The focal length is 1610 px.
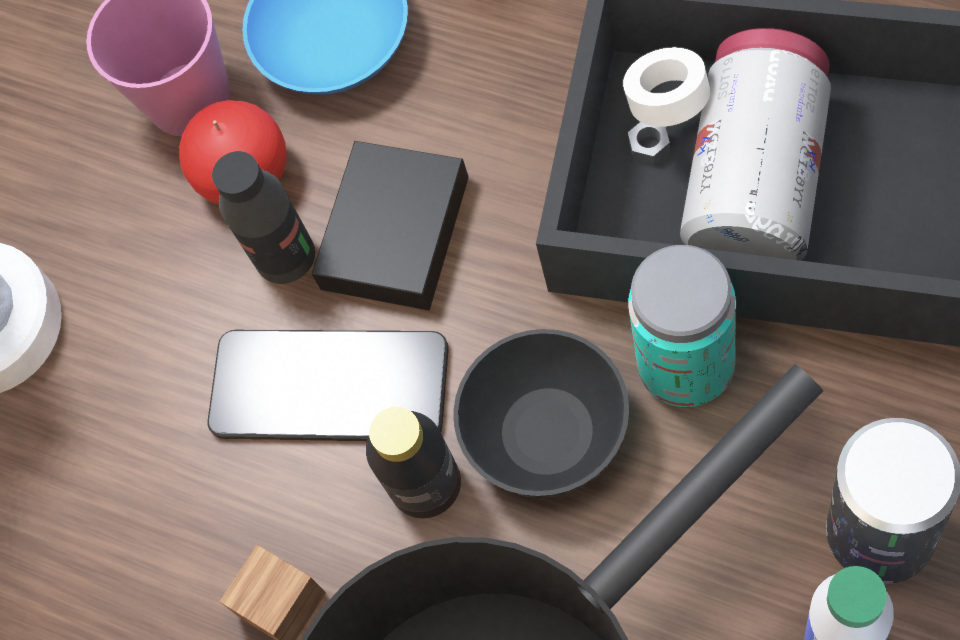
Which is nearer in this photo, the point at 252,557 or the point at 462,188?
the point at 252,557

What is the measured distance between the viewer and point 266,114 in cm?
111.1

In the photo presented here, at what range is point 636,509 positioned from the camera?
3.328 feet

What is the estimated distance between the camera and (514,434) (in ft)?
3.415

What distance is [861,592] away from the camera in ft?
2.766

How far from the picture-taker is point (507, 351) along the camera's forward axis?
103.2 centimetres

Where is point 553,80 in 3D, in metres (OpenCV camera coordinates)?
(0.052, -0.170, 1.144)

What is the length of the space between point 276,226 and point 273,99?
0.164 metres

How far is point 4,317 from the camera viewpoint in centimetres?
108.6

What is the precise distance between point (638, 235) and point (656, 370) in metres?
0.132

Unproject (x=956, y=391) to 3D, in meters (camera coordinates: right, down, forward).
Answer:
(0.300, 0.045, 1.014)

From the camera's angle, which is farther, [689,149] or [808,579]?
[689,149]

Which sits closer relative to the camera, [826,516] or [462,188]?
[826,516]

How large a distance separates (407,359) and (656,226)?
19.0 cm

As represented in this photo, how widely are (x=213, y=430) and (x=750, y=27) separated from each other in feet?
1.470

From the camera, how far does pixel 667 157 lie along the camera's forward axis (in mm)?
1104

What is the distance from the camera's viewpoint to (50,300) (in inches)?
43.56

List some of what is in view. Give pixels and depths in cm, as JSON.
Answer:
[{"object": "can", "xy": [892, 498], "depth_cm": 87.1}]
